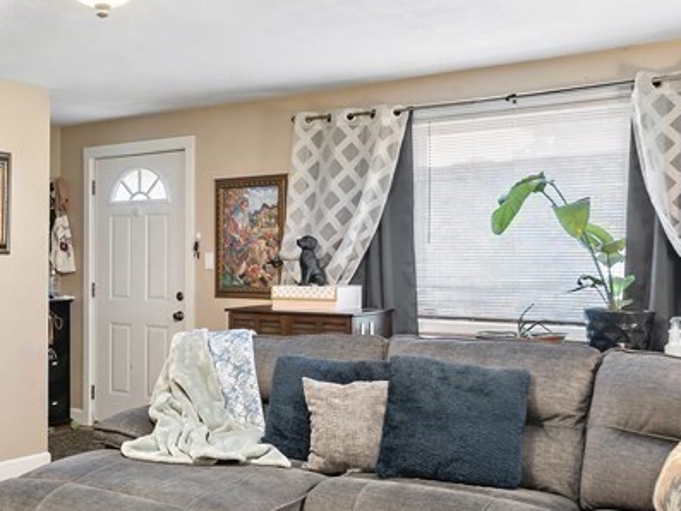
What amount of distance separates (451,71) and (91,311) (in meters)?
3.16

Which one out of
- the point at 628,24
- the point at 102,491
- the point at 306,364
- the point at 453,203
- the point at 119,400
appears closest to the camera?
the point at 102,491

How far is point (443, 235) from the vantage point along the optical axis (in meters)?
5.49

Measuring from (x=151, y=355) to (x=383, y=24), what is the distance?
3.13 meters

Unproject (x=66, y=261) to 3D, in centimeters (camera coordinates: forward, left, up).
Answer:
(678, 213, -3)

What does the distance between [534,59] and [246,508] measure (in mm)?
3227

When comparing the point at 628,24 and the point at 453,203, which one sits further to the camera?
the point at 453,203

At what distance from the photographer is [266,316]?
17.7 ft

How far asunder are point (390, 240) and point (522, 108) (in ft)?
3.23

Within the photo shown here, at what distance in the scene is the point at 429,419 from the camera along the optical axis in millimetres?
3429

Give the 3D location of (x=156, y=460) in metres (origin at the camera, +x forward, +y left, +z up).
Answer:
(3.42, 0.72, -0.81)

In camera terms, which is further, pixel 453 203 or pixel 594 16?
pixel 453 203

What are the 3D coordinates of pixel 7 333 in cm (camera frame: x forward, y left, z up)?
(510, 198, -45)

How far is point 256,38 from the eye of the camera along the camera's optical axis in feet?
14.6

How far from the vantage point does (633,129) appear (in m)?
4.97

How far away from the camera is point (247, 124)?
6.15m

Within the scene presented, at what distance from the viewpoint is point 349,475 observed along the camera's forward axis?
3.41m

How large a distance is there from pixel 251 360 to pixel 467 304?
71.2 inches

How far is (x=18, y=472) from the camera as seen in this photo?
201 inches

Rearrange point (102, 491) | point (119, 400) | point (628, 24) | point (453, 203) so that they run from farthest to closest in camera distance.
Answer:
point (119, 400), point (453, 203), point (628, 24), point (102, 491)

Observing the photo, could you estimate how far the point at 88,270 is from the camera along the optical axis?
6803mm

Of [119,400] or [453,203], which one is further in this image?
[119,400]

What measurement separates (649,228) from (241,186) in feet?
8.13
